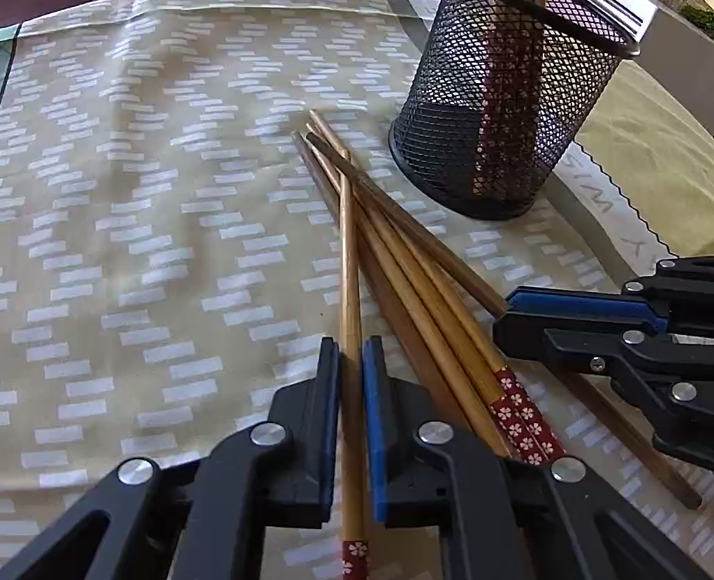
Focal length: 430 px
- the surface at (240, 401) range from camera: 121 millimetres
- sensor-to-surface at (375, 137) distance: 199 millimetres
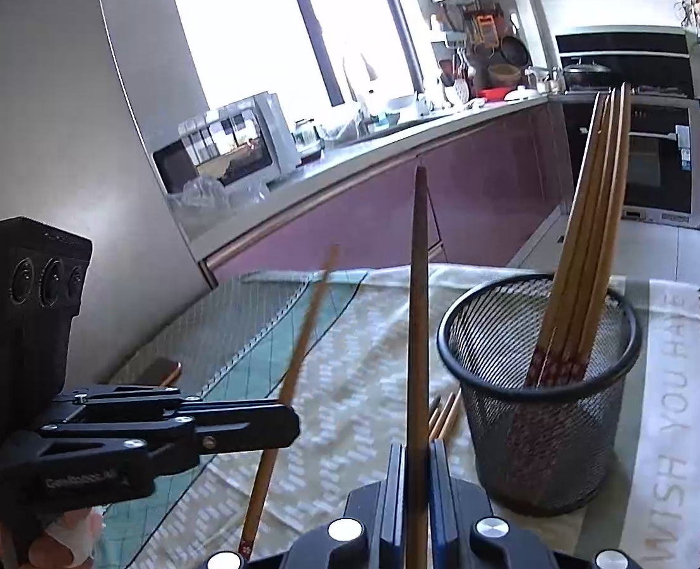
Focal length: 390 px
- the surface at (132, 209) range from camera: 530 millimetres
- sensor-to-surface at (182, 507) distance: 248 millimetres
